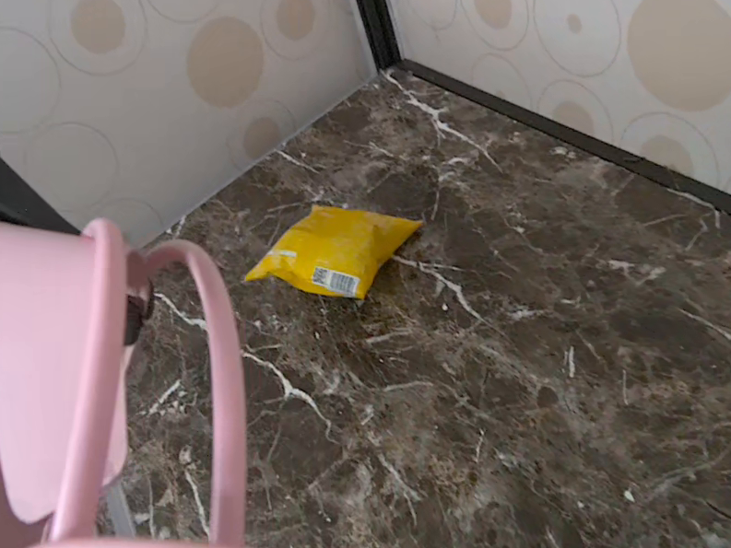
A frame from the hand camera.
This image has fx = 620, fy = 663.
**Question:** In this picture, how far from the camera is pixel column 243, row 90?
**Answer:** around 81.5 cm

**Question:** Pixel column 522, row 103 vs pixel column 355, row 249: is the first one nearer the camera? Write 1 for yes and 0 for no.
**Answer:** 0

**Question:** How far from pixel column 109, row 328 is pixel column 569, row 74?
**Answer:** around 62.6 cm

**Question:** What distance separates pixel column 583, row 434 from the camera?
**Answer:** around 44.5 cm

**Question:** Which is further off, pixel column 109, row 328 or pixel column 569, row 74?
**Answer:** pixel column 569, row 74

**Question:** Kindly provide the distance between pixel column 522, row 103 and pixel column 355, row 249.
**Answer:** around 31.8 cm

